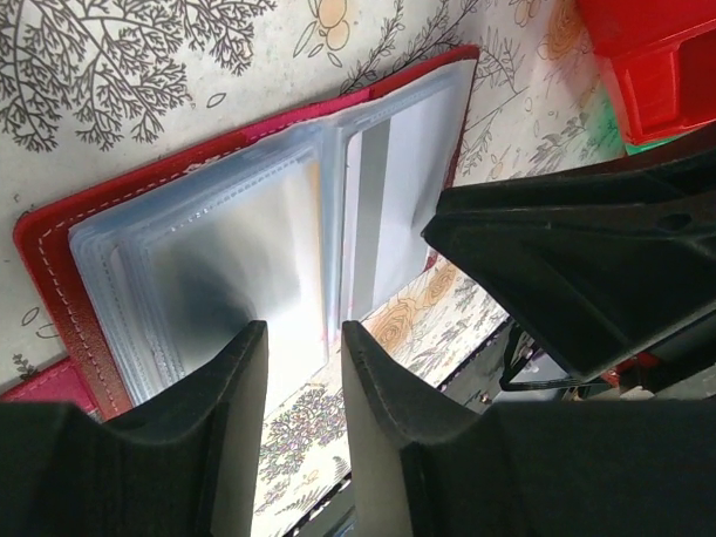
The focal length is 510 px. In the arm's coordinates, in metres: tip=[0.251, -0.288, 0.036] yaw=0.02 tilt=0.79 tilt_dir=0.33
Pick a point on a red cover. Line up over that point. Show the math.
Red cover: at (94, 387)
Spot straight below the gripper: (280, 305)
Error right in the picture: about -0.056 m
Error up in the picture: about 0.001 m
Picture right, in the arm's axes = (cos(yaw), sin(yaw)) = (cos(0.02), sin(0.02)) = (1.000, 0.020)
Picture up, in the arm's axes = (-sin(yaw), cos(yaw)) = (-0.020, 1.000)
Move = error right * picture right + error up * picture up = -0.056 * (1.000, 0.020) + 0.001 * (-0.020, 1.000) = (-0.056, 0.000) m
Goal = tip + move = (0.251, -0.288) + (-0.056, 0.000) = (0.195, -0.288) m
Distance to move = sqrt((-0.056)^2 + 0.000^2) = 0.056 m
Already lined up (within 0.02 m)? 0.056 >= 0.02, so no
